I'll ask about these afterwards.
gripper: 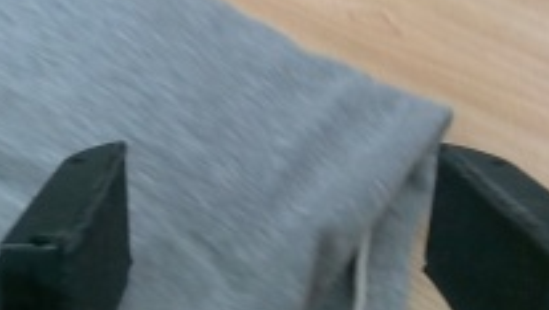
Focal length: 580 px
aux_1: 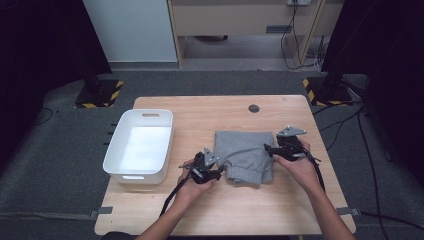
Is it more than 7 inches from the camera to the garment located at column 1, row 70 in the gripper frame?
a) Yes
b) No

b

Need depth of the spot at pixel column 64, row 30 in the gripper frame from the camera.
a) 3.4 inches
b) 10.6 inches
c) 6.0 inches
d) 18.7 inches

c

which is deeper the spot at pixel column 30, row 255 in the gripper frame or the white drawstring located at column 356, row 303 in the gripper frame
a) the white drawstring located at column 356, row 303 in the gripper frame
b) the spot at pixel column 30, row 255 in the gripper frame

a

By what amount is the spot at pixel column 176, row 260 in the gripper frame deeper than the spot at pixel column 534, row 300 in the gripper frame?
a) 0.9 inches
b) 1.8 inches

b

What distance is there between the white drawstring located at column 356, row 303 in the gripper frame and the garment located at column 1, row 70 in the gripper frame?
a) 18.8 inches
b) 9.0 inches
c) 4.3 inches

c

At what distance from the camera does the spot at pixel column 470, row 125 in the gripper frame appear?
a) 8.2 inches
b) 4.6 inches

a

